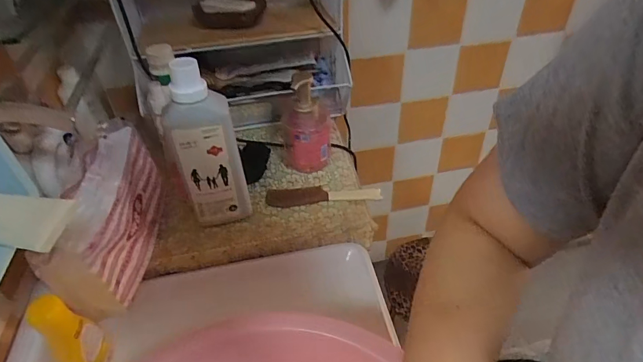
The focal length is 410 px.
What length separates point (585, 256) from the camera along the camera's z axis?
235 millimetres

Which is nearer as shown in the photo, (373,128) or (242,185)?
(242,185)

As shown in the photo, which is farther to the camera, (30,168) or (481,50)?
(481,50)

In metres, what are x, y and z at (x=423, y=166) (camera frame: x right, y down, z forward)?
(0.351, -0.049, 1.411)

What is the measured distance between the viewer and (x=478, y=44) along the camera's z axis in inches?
45.52

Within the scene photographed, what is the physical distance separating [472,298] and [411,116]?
1020 mm

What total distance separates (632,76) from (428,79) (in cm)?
100.9

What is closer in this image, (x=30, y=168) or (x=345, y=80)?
(x=30, y=168)

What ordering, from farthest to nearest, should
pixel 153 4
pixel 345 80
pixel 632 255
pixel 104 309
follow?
1. pixel 345 80
2. pixel 153 4
3. pixel 104 309
4. pixel 632 255

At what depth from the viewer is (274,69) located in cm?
94.5

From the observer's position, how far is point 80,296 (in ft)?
1.774

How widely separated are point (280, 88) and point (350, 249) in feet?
1.241

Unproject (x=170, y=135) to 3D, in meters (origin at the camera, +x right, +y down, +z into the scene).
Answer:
(-0.207, -0.062, 0.560)

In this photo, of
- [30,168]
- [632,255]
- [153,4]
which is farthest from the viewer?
[153,4]

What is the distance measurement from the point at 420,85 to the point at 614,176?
0.997 m

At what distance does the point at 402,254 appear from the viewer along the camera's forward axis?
112.7cm

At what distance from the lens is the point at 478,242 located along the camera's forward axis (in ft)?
1.029

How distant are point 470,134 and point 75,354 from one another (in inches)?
46.30

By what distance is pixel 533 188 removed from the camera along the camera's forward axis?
0.261 meters

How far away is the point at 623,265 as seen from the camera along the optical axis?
0.664 feet

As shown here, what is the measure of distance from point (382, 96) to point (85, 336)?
908 millimetres

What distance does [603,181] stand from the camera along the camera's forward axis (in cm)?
22.5

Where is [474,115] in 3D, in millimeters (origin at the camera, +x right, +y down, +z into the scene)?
(474, -202, 1268)
